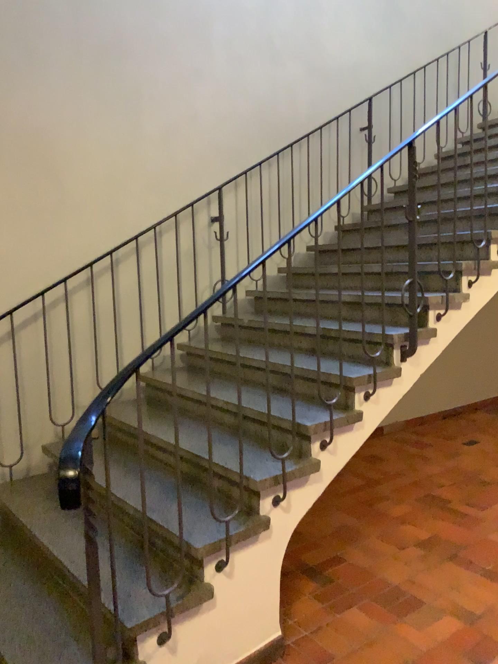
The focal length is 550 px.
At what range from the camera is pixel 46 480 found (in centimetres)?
308

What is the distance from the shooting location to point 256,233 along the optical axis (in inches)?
171

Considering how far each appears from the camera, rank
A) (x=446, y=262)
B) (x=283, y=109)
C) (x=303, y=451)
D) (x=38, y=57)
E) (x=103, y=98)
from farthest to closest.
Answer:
(x=283, y=109) → (x=103, y=98) → (x=38, y=57) → (x=446, y=262) → (x=303, y=451)

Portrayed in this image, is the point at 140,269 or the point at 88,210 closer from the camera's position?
the point at 88,210

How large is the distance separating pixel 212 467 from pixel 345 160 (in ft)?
10.7

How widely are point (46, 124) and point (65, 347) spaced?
1.36 metres

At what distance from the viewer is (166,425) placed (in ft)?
9.84

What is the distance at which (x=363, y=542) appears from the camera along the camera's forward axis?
3273 millimetres

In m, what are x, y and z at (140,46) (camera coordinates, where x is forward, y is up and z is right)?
(3.65, 1.83, -0.71)

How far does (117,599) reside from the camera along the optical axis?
1978 millimetres

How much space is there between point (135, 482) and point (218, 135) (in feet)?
8.68

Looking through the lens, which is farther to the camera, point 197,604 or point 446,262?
point 446,262

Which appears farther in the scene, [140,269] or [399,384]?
[140,269]

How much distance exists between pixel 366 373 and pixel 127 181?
6.86ft

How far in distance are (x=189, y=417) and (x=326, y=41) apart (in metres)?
3.49

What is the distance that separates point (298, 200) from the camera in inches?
180

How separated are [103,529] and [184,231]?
2599 millimetres

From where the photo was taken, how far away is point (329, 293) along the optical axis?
3205 mm

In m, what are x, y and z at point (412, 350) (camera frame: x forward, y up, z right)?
(2.77, -0.13, 0.82)

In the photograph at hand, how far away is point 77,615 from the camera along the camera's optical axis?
2.12 meters

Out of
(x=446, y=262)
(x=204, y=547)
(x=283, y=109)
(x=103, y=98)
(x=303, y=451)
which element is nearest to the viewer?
(x=204, y=547)

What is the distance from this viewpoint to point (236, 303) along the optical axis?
4.10 m

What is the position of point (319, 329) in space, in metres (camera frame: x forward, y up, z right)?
(2.99, -0.03, 0.38)
